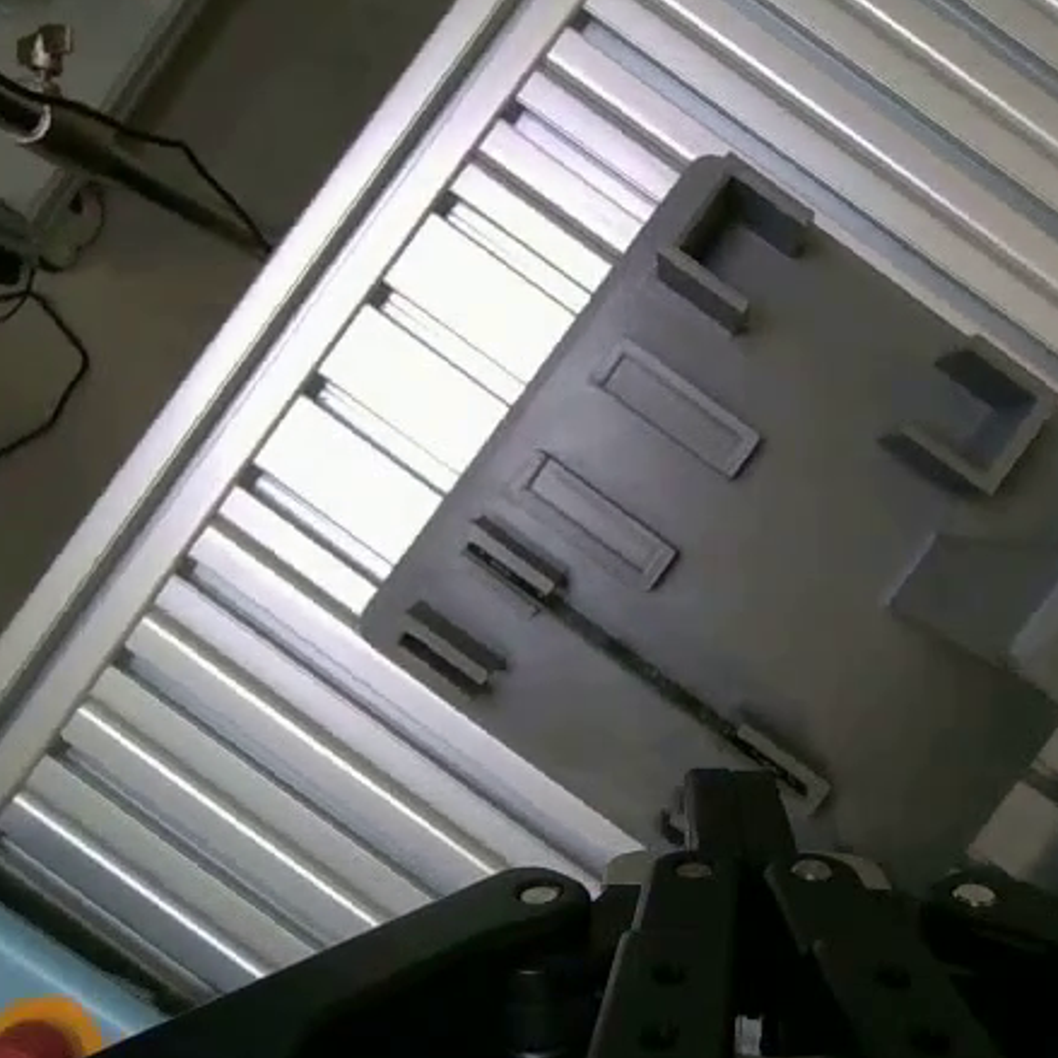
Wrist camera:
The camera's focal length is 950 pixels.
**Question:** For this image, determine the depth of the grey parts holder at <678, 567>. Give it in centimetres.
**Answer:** From the viewpoint of this photo, the grey parts holder at <678, 567> is 32.5 cm away.

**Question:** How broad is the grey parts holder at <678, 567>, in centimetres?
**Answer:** In reality, the grey parts holder at <678, 567> is 21.6 cm wide.

